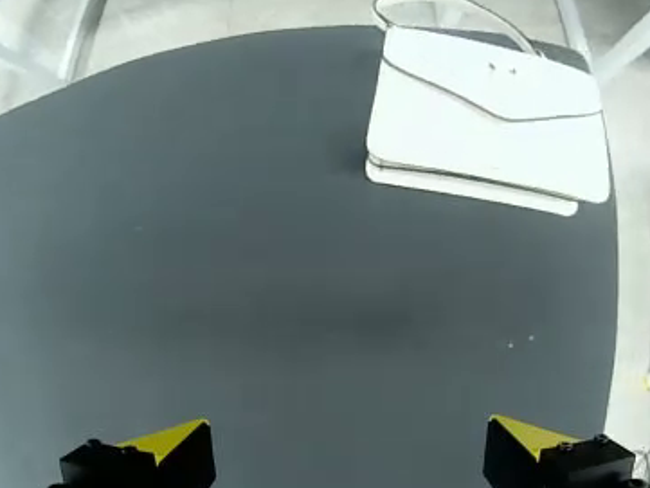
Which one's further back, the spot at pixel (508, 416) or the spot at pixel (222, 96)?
the spot at pixel (222, 96)
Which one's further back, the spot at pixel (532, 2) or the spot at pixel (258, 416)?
the spot at pixel (532, 2)
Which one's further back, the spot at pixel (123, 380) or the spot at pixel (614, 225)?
the spot at pixel (123, 380)
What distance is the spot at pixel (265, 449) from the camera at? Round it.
approximately 32 centimetres
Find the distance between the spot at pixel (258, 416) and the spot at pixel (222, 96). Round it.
approximately 31 centimetres
